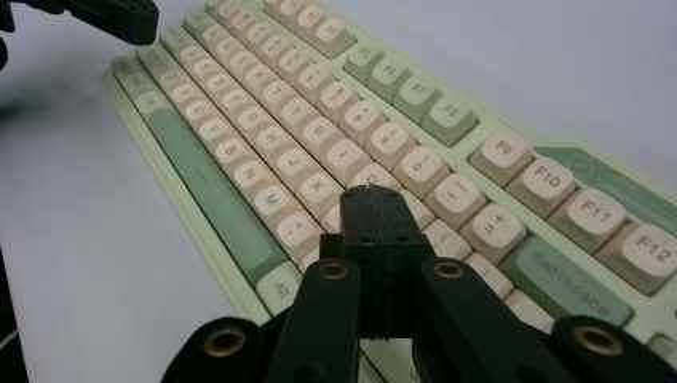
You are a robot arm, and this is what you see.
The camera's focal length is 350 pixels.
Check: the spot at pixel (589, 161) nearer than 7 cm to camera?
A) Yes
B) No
B
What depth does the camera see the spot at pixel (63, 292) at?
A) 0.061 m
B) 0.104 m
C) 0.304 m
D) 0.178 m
D
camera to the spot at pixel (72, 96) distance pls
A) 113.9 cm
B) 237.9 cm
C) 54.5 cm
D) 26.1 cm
D
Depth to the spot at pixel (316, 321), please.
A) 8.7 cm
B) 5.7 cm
B
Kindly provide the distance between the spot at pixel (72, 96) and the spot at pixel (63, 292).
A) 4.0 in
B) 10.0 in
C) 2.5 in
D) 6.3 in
D
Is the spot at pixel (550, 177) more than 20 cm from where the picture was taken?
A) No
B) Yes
A
